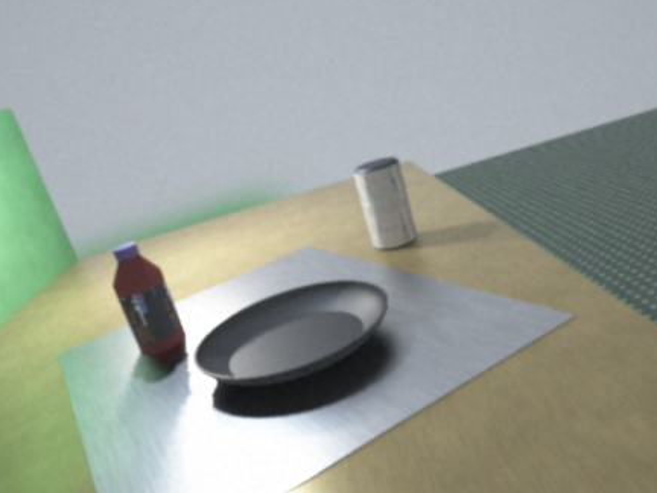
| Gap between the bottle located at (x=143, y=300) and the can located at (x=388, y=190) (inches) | 11.7 |
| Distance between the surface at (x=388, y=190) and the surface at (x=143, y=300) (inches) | 14.0 |
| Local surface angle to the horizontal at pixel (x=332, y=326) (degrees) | 0 |
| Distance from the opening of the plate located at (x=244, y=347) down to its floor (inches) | 1.0 |
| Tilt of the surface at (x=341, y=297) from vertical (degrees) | 55 |
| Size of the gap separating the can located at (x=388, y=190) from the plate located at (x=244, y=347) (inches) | 6.6 |
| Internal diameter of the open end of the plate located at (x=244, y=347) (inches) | 8.1 |
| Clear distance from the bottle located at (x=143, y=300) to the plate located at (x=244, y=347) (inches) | 3.3 |
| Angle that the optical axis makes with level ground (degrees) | 16 |
